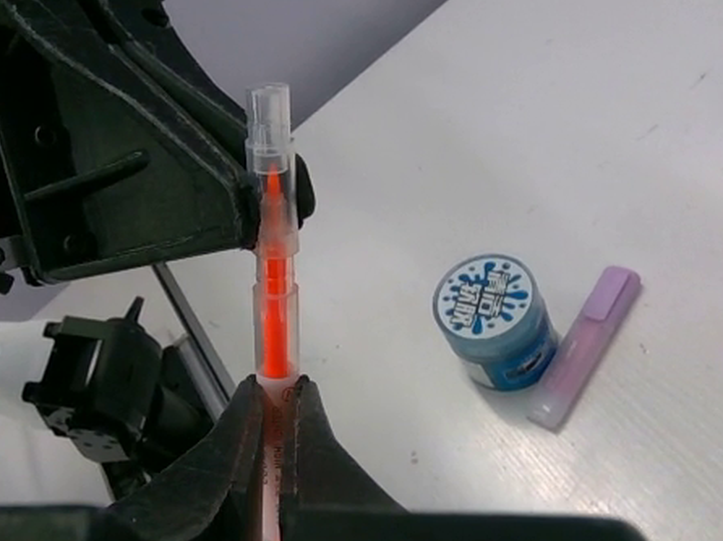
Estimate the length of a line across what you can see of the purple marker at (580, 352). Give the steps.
Actual size ~ 11.5 cm
Edge pixels: (539, 423), (628, 270)
Size in the image = sqrt((628 - 539)**2 + (423 - 270)**2) = 177 px
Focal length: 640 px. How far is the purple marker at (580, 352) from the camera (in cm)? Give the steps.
Depth = focal length * actual size / size in the image = 640 * 11.5 / 177 = 41.6 cm
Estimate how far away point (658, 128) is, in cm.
47.0
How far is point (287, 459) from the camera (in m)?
0.099
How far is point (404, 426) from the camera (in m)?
0.445
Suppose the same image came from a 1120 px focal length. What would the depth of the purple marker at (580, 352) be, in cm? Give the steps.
Depth = focal length * actual size / size in the image = 1120 * 11.5 / 177 = 72.8 cm
